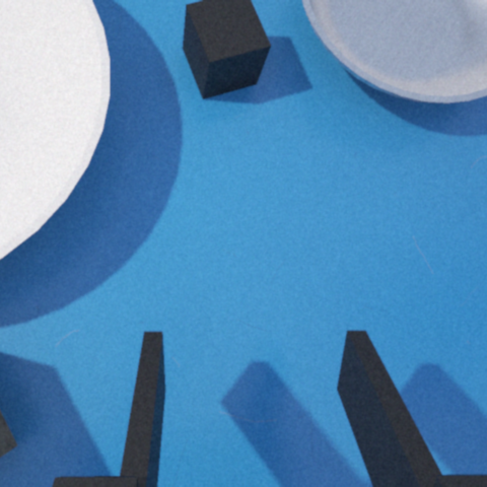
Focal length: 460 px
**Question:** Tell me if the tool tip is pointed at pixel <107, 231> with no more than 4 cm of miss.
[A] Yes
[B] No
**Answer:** B

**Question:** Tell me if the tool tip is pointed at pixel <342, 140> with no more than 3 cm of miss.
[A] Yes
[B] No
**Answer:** B

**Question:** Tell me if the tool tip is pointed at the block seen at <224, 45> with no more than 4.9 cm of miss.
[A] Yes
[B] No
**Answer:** B

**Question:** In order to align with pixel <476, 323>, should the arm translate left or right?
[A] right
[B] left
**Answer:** A

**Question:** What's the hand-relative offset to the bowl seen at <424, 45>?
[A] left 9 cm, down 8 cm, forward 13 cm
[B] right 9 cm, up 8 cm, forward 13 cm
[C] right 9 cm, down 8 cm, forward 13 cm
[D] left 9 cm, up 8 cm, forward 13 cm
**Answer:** B

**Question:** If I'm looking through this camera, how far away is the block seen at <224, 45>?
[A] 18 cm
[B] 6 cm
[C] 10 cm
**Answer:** A

